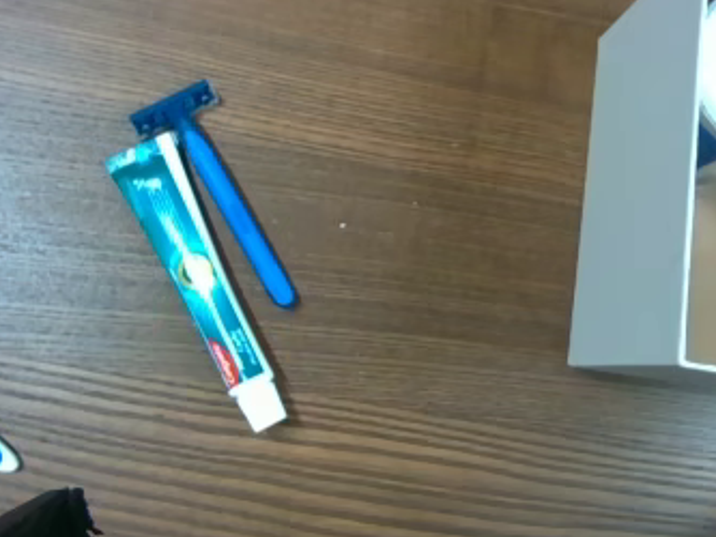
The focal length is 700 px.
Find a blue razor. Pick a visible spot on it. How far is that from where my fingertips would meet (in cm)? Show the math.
Where the fingertips would meet: at (420, 526), depth ≈ 9.5 cm
Blue razor: at (162, 117), depth ≈ 32.7 cm
Ahead = object depth - fingertip depth = 32.7 - 9.5 = 23.2 cm
Right of the fingertips ≈ -12.4 cm
Down from the fingertips ≈ -11.0 cm
Distance = √(ahead² + right² + down²) = √(23.2² + (-12.4)² + (-11.0)²) = 28.5 cm
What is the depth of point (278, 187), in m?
0.340
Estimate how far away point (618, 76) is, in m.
0.352
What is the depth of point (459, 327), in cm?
34.9
